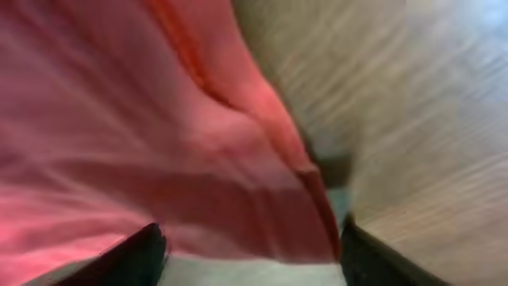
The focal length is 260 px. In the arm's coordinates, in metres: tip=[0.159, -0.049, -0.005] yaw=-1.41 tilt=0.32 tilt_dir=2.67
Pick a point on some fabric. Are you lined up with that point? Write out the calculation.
Fabric: at (148, 135)
Spot straight below the gripper: (254, 221)
Error right in the picture ≈ -0.035 m
Error up in the picture ≈ 0.037 m
Picture right, in the arm's axes = (cos(yaw), sin(yaw)) = (cos(-1.41), sin(-1.41)) = (0.160, -0.987)
Picture up, in the arm's axes = (-sin(yaw), cos(yaw)) = (0.987, 0.160)
Move = error right * picture right + error up * picture up = -0.035 * (0.160, -0.987) + 0.037 * (0.987, 0.160) = (0.031, 0.040) m
Target = tip + move = (0.159, -0.049) + (0.031, 0.040) = (0.190, -0.009) m
Length of the move = sqrt(0.031^2 + 0.040^2) = 0.051 m
Lined up (within 0.02 m)? 0.051 >= 0.02, so no
